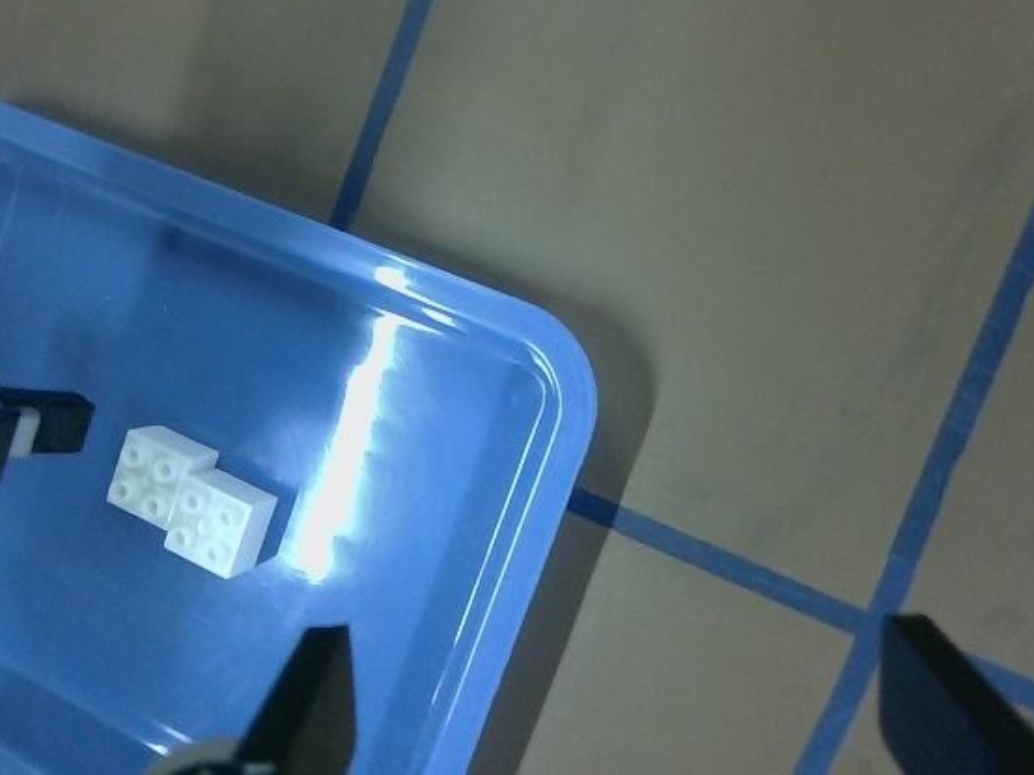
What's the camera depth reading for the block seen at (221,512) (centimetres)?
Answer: 34.3
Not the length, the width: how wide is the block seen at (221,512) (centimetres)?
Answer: 3.7
